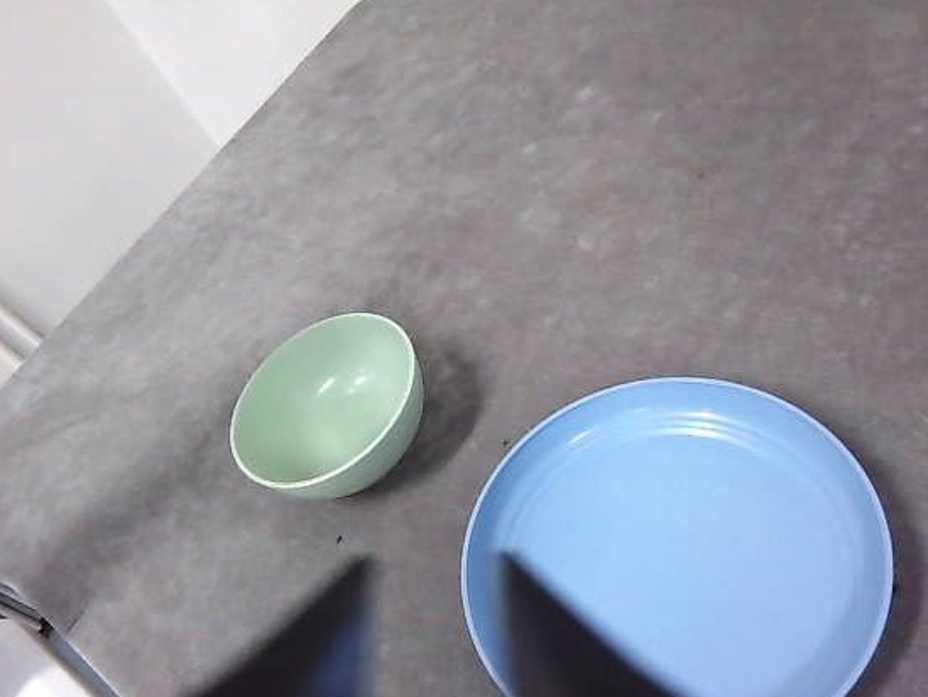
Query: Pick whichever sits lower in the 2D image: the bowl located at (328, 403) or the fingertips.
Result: the fingertips
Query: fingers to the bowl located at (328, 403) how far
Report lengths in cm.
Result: 44 centimeters
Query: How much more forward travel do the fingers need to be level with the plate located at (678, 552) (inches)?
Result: 9 inches
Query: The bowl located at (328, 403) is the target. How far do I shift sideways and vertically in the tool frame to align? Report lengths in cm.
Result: 7 centimeters to the left, 13 centimeters down
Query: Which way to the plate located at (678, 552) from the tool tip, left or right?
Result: right
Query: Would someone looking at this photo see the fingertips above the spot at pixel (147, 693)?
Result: yes
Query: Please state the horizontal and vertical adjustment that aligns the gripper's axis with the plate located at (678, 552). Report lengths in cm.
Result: 12 centimeters to the right, 14 centimeters down
